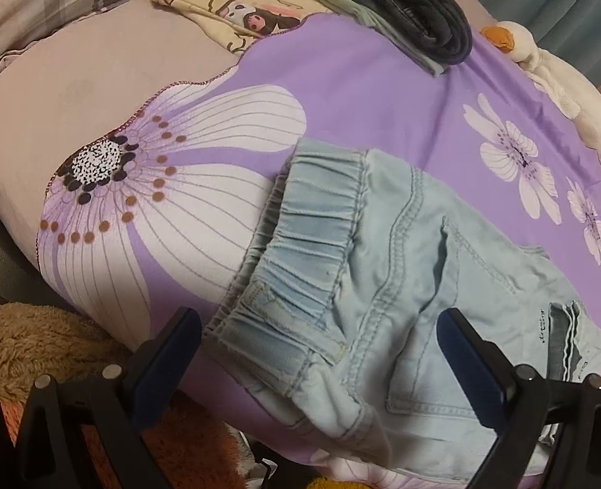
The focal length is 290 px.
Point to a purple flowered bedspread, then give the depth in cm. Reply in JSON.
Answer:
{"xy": [359, 100], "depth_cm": 21.9}

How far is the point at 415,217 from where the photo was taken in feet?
0.44

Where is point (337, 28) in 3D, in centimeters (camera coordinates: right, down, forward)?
(3.5, -22.8, 24.3)

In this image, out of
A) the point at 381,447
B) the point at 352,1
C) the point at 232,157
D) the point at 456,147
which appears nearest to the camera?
the point at 381,447

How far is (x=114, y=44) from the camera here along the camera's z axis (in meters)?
0.17

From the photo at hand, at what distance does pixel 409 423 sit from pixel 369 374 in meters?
0.03

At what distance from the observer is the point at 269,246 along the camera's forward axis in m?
0.11

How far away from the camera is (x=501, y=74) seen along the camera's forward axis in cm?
41.3

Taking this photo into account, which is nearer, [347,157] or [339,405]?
[339,405]

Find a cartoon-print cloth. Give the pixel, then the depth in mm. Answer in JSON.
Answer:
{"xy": [236, 11], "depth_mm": 204}

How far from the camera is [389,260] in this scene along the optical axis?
12.0cm

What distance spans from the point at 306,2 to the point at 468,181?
33.2 cm

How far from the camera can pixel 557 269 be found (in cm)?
20.2

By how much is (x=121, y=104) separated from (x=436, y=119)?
286 mm

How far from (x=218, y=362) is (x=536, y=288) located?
259 millimetres

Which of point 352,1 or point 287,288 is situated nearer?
point 287,288

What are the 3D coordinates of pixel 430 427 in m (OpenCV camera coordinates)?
(0.059, 0.088, 0.107)

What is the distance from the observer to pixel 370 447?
86 mm

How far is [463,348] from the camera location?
0.273ft
